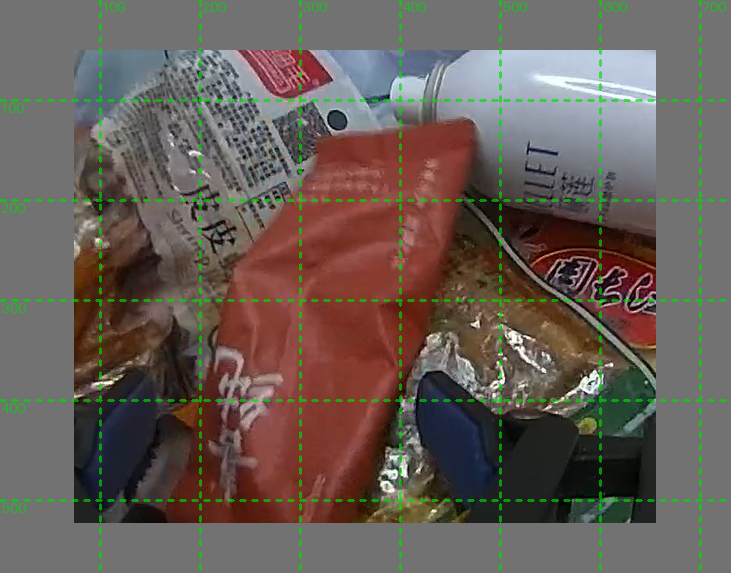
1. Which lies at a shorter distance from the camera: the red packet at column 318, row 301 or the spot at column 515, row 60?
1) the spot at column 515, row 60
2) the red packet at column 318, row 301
2
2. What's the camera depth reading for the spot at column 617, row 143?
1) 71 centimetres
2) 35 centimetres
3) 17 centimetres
3
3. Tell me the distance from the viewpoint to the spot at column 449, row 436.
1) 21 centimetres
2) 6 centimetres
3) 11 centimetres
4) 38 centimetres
3
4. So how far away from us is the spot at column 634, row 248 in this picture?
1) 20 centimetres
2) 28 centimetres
1
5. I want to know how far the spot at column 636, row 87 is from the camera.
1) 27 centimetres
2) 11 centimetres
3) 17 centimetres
3
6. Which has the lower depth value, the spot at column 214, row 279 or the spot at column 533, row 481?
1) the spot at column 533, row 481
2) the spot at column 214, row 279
1
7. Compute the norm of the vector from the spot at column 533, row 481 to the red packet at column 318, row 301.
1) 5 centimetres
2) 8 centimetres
2
